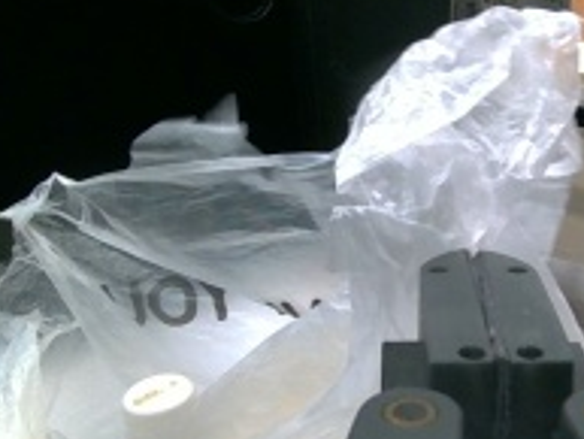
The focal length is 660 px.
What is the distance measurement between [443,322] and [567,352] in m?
0.018

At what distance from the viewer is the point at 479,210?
0.485 feet

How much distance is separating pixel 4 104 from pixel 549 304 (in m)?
1.489

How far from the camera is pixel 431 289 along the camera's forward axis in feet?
0.345

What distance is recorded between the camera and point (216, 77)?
1.746 metres

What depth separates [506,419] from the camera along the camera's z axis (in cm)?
7.8

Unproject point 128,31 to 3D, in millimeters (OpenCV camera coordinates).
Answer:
(-348, -411, 1574)

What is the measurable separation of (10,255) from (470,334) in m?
0.327

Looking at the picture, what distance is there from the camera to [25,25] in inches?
56.50

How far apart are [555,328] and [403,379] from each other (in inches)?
0.86

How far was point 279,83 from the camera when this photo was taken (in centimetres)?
182.8

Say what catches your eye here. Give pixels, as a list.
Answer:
- bag (228, 313)

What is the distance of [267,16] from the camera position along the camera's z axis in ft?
5.844

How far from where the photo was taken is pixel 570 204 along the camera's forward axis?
162.8 centimetres

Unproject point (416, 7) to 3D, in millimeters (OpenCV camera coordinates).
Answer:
(284, -479, 1496)
